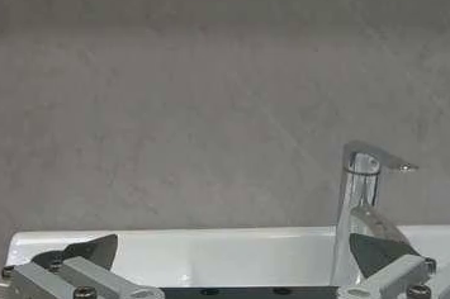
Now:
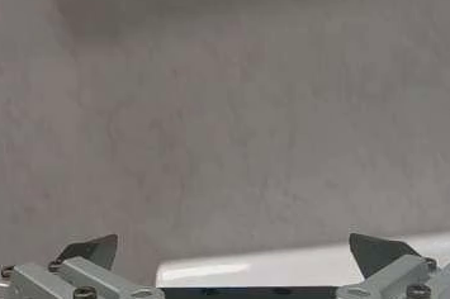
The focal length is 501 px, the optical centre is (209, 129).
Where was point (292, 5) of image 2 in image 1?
[154, 36]
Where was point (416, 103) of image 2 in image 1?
[237, 126]
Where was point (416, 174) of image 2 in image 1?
[231, 180]
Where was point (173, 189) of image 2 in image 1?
[35, 170]
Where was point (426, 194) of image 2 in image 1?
[237, 196]
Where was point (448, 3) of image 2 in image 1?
[268, 55]
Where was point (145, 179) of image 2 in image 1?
[12, 158]
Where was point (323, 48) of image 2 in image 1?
[174, 74]
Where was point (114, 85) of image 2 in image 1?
out of view
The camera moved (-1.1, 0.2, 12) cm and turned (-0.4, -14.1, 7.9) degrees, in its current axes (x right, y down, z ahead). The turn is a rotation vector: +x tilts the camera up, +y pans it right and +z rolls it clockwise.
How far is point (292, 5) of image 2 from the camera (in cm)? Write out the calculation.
Match in image 1: (154, 36)
Lens distortion: small
Corrected for the turn = (154, 36) rotated by (0.4, 14.1, -7.9) degrees = (265, 32)
Disparity in x = 265 - 292 = -27 px
Pixels from centre = 265 - 209 = 56 px
Depth = (focal length × move right - pixels from centre × move ahead) / disparity = (501 × (-1.1) - 56 × 12) / (-27) = (-551.1 - 672) / (-27) = -1223.1 / (-27) = 45.3 cm
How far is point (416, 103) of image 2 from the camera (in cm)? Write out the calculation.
Match in image 1: (237, 126)
Lens distortion: small
Corrected for the turn = (237, 126) rotated by (0.4, 14.1, -7.9) degrees = (364, 109)
Disparity in x = 364 - 416 = -52 px
Pixels from centre = 364 - 209 = 155 px
Depth = (focal length × move right - pixels from centre × move ahead) / disparity = (501 × (-1.1) - 155 × 12) / (-52) = (-551.1 - 1860) / (-52) = -2411.1 / (-52) = 46.4 cm
